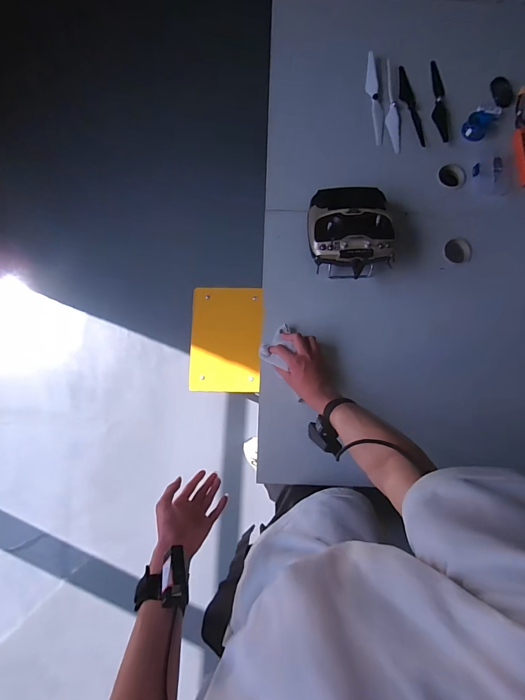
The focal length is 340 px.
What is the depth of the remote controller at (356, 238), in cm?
73.4
